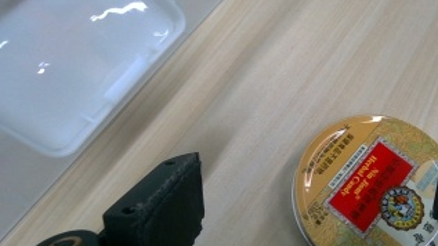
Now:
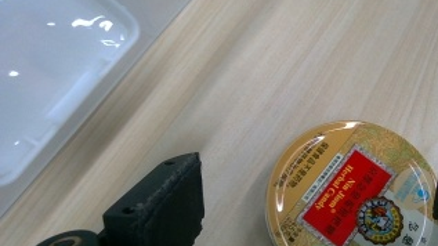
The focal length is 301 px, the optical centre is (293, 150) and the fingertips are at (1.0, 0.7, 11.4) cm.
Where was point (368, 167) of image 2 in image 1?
[391, 159]
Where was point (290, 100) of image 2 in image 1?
[315, 96]
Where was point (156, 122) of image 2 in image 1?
[188, 112]
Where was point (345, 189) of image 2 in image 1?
[369, 178]
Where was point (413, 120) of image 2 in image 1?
[432, 119]
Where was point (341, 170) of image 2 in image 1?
[366, 160]
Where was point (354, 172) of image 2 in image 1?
[377, 162]
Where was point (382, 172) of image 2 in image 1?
[404, 163]
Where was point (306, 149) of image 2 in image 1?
[332, 140]
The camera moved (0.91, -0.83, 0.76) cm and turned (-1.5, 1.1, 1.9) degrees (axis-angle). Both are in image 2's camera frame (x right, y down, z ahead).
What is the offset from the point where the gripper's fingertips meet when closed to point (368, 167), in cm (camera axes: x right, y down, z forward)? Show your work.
Match in image 1: (391, 159)
Lens distortion: small
With the camera's turn undone = (391, 159) rotated by (1.5, -1.1, -1.9) degrees = (385, 148)
Shift in y = 148 - 167 = -19 px
Pixels from centre = 148 - 150 = -2 px
Depth = (focal length · move down - pixels from centre · move ahead) / shift = (301 · (-0.83) - (-2) · 0.76) / (-19) = (-249.83 - (-1.52)) / (-19) = -248.31 / (-19) = 13.1 cm
Right of the camera = (x - centre x) · depth / focal length = (368 - 293) · 13.1 / 301 = 3.3 cm
Down from the camera = (y - centre y) · depth / focal length = (167 - 150) · 13.1 / 301 = 0.7 cm
From the fingertips = (right, down, depth) - fingertips = (3.3, 0.7, 13.1) - (1.0, 0.7, 11.4) = (2.3, 0.0, 1.7) cm
Is that point where the fingertips would close? no
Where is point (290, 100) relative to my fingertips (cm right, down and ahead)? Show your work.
Match in image 1: (315, 96)
Lens distortion: small
With the camera's turn undone = (315, 96) rotated by (1.5, -1.1, -1.9) degrees = (307, 87)
Shift in x = 307 - 290 = 17 px
Pixels from centre = 307 - 293 = 14 px
Depth = (focal length · move right - pixels from centre · move ahead) / shift = (301 · 0.91 - 14 · 0.76) / 17 = (273.91 - 10.64) / 17 = 263.27 / 17 = 15.5 cm
Right of the camera = (x - centre x) · depth / focal length = (290 - 293) · 15.5 / 301 = -0.2 cm
Down from the camera = (y - centre y) · depth / focal length = (100 - 150) · 15.5 / 301 = -2.6 cm
From the fingertips = (right, down, depth) - fingertips = (-0.2, -2.6, 15.5) - (1.0, 0.7, 11.4) = (-1.2, -3.3, 4.1) cm
Is that point where the fingertips would close? no
